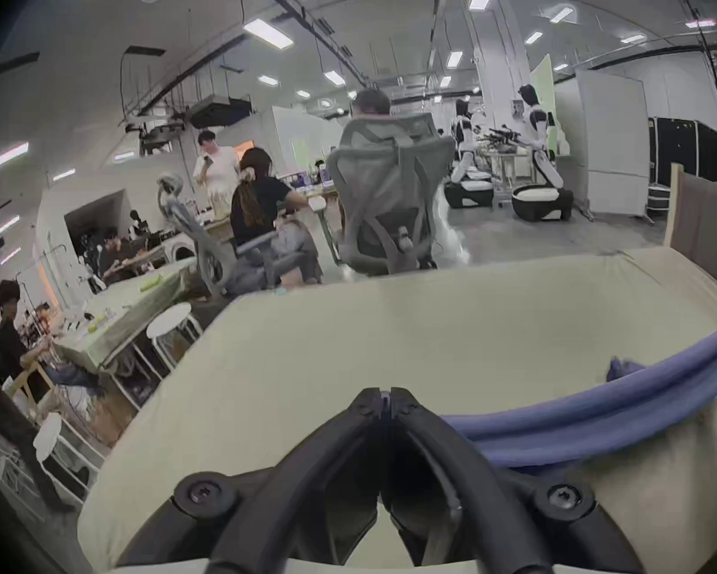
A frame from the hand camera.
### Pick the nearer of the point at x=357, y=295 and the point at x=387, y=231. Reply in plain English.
That would be the point at x=357, y=295.

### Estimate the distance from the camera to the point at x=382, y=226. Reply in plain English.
It's roughly 1043 mm from the lens.

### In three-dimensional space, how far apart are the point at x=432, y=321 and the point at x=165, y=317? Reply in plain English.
My estimate is 1388 mm.

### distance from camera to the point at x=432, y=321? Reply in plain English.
About 612 mm from the camera.

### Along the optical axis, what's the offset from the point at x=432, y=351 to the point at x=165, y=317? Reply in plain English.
The point at x=165, y=317 is 639 mm farther back.

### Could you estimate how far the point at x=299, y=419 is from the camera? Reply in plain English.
It's about 447 mm away.

